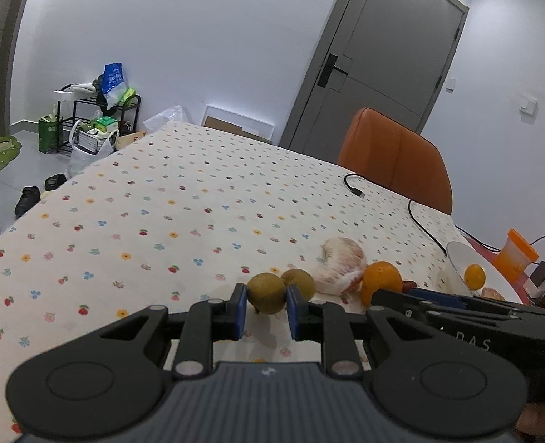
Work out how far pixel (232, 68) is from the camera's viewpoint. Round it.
1.45 m
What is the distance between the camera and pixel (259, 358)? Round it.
0.15 m
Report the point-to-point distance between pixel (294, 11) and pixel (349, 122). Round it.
0.81 m
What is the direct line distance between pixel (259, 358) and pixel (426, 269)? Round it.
0.27 m
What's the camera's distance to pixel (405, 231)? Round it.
0.40 m
